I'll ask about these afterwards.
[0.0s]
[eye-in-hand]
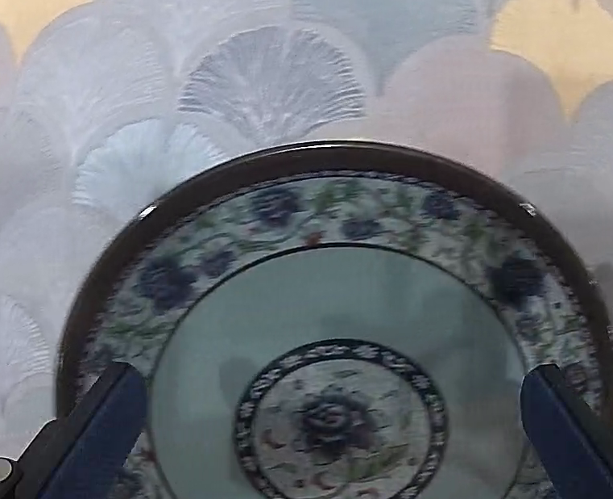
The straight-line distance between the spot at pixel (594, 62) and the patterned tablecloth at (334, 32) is 11.3 centimeters.
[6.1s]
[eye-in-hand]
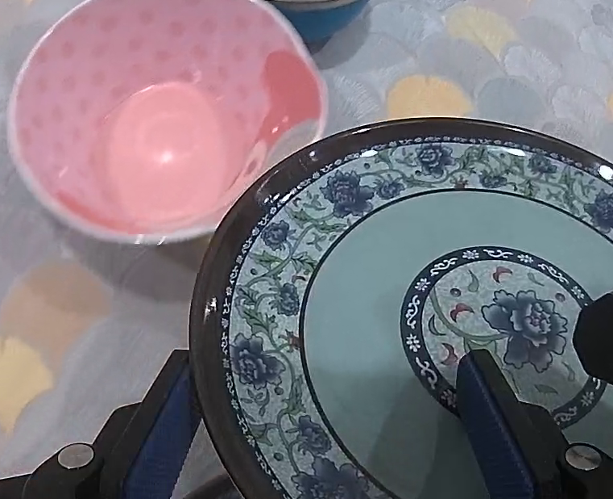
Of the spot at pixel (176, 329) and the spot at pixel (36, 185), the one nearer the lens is the spot at pixel (36, 185).
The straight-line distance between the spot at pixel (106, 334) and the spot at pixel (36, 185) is 7.7 centimeters.
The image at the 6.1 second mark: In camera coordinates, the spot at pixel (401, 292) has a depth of 13.5 centimeters.
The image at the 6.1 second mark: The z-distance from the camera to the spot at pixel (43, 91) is 19.7 centimeters.
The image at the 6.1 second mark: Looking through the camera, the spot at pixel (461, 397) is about 11.5 centimeters away.
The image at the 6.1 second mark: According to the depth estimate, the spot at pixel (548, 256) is 14.3 centimeters from the camera.
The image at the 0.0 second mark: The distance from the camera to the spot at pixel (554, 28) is 17.5 centimeters.
